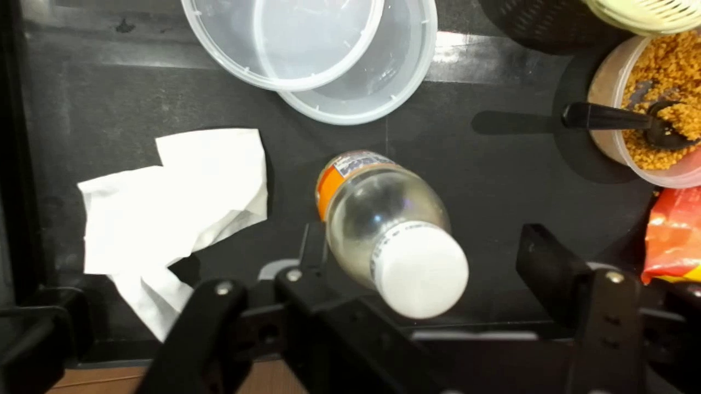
Which is nearer to us in this shot, the white cap located at (419, 260) or the white napkin? Reply in plain English.
Pretty sure it's the white cap.
Test: the white cap located at (419, 260) width greater than 3 inches? True or false?
false
Can you estimate how far the white cap located at (419, 260) is from the white napkin located at (166, 209)? Reply in plain English.
About 7 inches.
